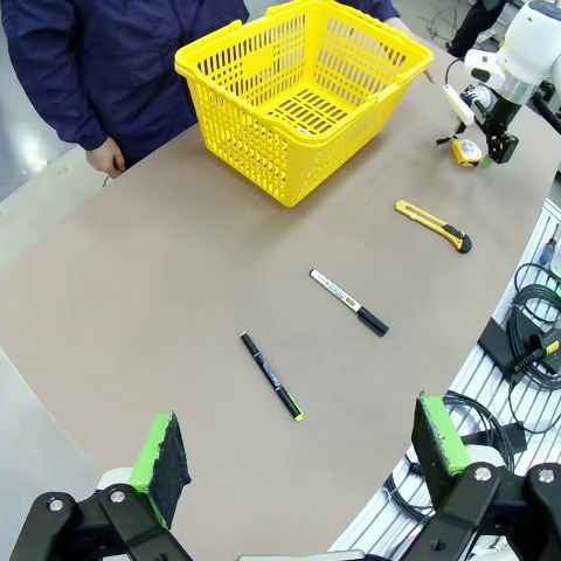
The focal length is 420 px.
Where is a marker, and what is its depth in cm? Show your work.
Position in the image: (366, 316)
Endpoints: (311, 270), (385, 332)
Size in the image = √((385 - 311)² + (332 - 270)²) = 97 px
Actual size ≈ 13.7 cm
Distance from the camera = focal length · actual size / size in the image = 420 · 13.7 / 97 = 59.3 cm
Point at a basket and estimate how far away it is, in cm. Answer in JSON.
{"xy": [296, 87], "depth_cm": 77.1}
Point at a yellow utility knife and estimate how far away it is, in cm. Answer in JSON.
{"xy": [462, 242], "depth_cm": 64.4}
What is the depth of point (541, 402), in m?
0.694
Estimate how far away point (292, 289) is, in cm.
59.1
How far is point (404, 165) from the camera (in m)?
0.724
